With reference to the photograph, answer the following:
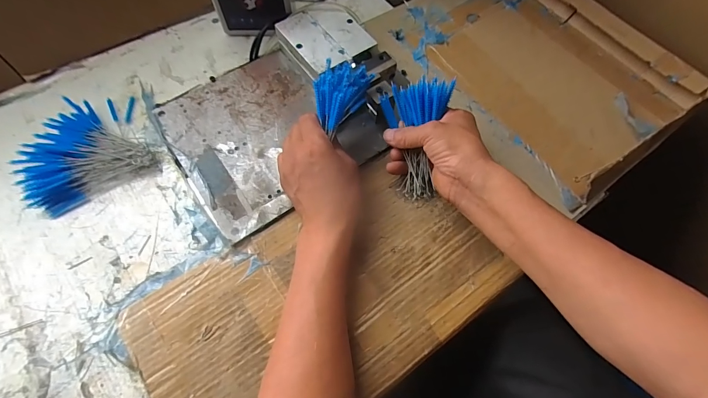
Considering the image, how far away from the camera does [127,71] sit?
0.504 m

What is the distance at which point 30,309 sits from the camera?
36.1 centimetres

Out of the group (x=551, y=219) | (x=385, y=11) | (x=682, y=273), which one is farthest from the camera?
(x=682, y=273)

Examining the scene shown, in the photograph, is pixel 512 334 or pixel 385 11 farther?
pixel 385 11

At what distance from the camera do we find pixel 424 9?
1.863ft

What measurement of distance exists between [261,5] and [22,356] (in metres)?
0.497

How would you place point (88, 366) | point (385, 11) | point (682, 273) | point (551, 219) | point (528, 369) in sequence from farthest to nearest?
point (682, 273), point (385, 11), point (528, 369), point (88, 366), point (551, 219)

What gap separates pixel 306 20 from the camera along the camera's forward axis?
48.3cm

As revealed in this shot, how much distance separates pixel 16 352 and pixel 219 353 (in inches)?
7.92

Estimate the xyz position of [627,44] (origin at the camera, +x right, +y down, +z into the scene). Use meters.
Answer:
(0.403, -0.228, 0.512)

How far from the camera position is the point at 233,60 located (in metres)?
0.515

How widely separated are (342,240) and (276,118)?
8.22 inches

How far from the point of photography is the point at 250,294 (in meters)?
0.370

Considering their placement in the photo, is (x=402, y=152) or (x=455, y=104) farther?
(x=455, y=104)

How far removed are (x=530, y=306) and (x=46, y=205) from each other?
59.2 cm

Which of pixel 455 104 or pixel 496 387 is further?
pixel 455 104

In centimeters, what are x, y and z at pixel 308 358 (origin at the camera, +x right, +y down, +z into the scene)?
(-3.8, 13.4, 29.2)

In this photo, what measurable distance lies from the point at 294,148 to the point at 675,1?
0.626 metres

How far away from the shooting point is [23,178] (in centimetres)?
39.9

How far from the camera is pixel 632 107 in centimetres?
50.2

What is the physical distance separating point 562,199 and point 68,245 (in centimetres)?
58.2

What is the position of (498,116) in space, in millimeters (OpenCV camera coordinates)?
(199, -114, 477)

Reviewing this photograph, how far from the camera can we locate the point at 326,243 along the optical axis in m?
0.343
